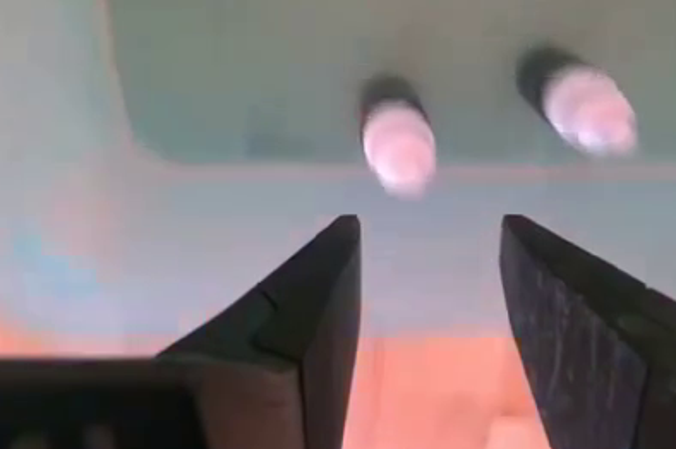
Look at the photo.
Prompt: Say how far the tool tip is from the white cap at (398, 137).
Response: Roughly 0.029 m

